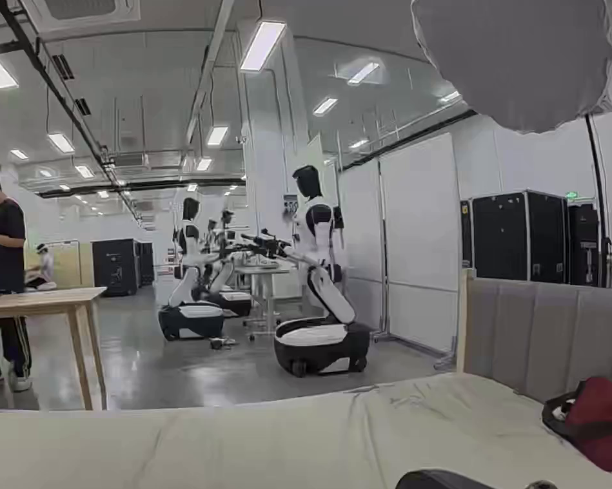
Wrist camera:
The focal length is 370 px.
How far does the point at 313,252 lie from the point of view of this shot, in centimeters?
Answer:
263.9 centimeters
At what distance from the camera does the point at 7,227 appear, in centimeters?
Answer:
192.0 centimeters
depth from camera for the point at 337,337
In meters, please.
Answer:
2.603 meters
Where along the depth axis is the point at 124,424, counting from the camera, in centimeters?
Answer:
83.6 centimeters
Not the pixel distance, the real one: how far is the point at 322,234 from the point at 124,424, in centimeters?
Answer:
198.8 centimeters
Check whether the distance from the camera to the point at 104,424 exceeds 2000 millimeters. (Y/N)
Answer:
N
